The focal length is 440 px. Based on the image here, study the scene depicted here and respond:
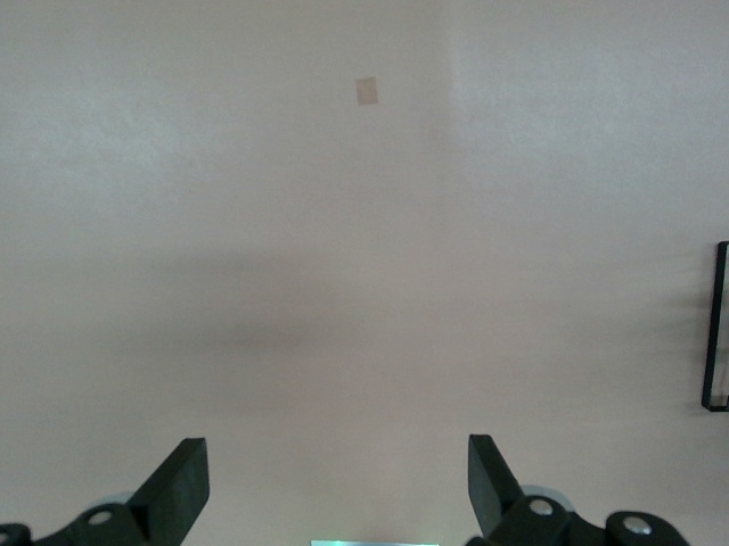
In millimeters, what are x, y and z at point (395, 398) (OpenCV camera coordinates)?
(38, 166, 605)

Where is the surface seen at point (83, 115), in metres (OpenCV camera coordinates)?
(-0.356, -0.204, 0.548)

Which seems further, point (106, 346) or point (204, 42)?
point (106, 346)

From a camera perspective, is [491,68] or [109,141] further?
[109,141]

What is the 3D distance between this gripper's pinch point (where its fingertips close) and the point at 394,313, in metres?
0.418

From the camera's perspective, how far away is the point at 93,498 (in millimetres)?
670

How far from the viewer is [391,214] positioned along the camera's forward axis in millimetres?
553

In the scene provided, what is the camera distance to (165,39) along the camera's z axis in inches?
20.57

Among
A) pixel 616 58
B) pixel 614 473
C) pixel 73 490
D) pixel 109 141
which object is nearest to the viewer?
pixel 616 58

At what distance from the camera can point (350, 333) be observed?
1.934ft

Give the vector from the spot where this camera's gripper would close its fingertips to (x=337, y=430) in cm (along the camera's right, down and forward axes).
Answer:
(-3.2, 15.3, 45.6)

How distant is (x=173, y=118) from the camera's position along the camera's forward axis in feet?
1.778

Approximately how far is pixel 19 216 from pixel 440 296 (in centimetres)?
56.5

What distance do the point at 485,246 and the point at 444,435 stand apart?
26.8 cm

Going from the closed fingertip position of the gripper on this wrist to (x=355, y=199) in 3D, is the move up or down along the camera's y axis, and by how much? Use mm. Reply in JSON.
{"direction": "up", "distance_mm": 160}

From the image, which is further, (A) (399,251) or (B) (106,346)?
(B) (106,346)

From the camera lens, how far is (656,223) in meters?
0.536

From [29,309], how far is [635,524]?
2.421ft

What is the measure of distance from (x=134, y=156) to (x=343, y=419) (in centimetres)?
44.2

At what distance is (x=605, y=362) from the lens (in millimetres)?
577

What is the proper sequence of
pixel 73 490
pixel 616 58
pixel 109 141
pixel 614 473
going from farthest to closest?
pixel 73 490 → pixel 614 473 → pixel 109 141 → pixel 616 58

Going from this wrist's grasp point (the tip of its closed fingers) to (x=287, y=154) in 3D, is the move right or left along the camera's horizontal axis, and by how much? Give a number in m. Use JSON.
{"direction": "left", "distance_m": 0.089}

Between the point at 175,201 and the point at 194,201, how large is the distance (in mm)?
24

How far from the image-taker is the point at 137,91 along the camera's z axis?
0.538m

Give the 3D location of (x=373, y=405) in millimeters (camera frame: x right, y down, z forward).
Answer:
(7, 176, 609)

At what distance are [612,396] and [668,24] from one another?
452mm

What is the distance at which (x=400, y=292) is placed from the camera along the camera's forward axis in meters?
0.574
